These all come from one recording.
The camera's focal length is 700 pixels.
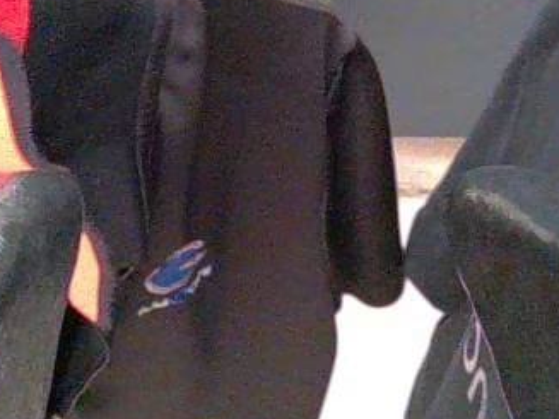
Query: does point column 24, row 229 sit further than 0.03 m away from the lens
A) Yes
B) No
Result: A)
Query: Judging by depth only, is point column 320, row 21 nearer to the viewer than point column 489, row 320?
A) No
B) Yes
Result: A)
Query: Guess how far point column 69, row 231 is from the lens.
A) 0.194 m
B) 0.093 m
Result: B)
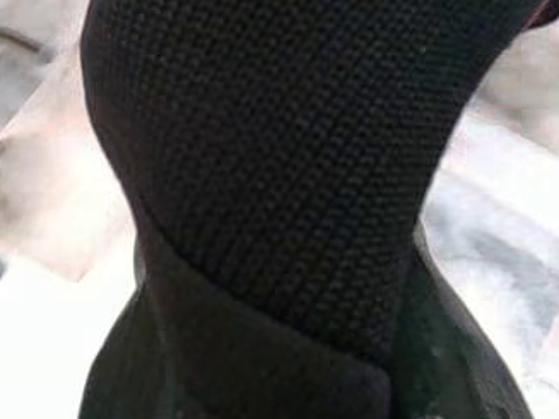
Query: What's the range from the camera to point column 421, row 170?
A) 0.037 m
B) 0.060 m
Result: B)
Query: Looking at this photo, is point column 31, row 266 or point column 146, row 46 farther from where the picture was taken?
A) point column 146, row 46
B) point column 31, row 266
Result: B)
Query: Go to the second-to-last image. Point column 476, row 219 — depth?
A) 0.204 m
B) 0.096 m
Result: B)
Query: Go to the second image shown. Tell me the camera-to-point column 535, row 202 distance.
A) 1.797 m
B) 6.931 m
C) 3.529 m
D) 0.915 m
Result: D)
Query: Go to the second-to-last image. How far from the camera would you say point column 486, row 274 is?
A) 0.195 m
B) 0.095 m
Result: B)
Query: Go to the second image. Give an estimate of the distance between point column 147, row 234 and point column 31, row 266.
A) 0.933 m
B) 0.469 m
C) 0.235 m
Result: A)
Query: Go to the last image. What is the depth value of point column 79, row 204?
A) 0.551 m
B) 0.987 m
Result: B)
